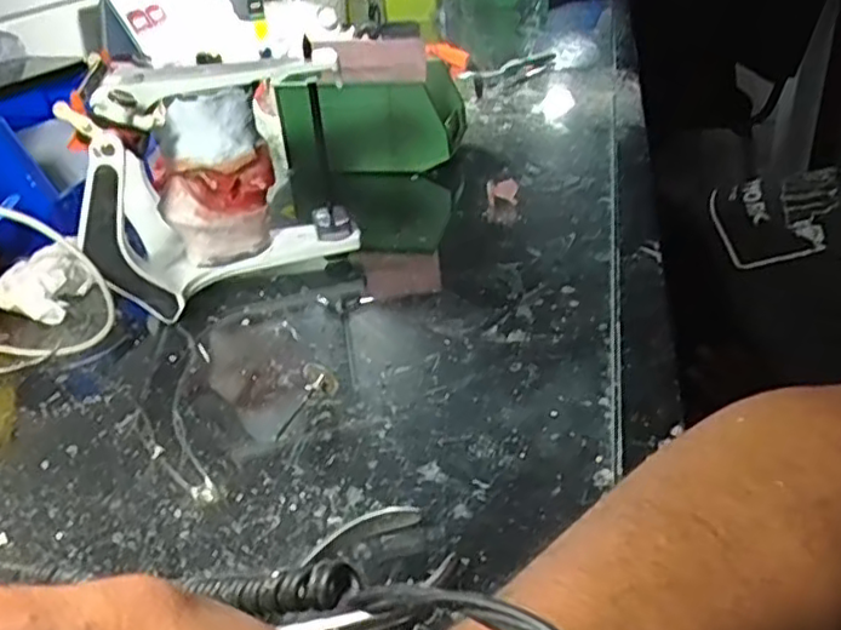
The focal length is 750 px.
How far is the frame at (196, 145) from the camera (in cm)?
51.7
